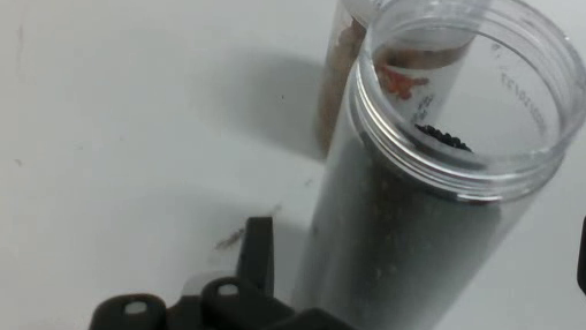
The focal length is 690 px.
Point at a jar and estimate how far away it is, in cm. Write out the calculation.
Pixel: (424, 193)
Opposite edges: (338, 123), (528, 206)
Apparent size = sqrt((528 - 338)^2 + (206 - 123)^2) = 207 px
Real size ≈ 5.7 cm
Distance from the camera = focal length * real size / apparent size = 690 * 5.7 / 207 = 19.0 cm
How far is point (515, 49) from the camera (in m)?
0.198
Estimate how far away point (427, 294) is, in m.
0.240
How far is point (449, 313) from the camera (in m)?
0.338
